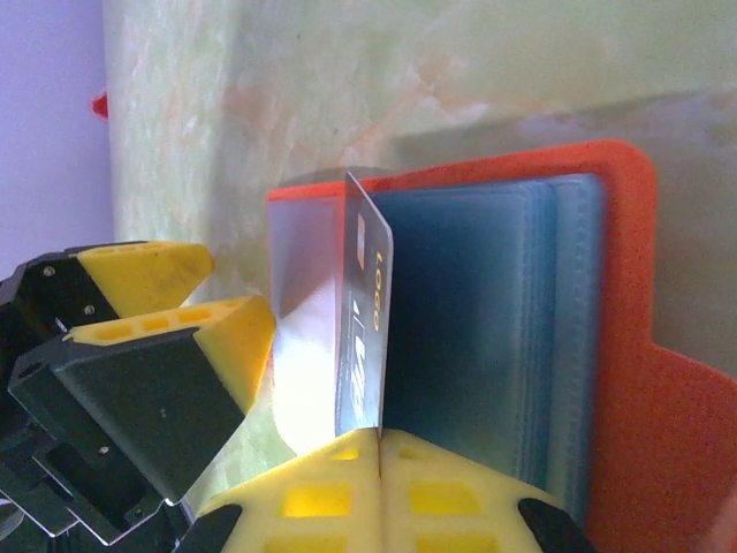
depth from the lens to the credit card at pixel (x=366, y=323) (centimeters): 11.0
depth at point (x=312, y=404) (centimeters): 17.0
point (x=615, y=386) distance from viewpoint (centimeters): 7.9
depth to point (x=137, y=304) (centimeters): 23.2
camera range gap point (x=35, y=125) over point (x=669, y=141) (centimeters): 45.2
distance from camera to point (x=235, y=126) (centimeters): 21.1
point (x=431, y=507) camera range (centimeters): 7.0
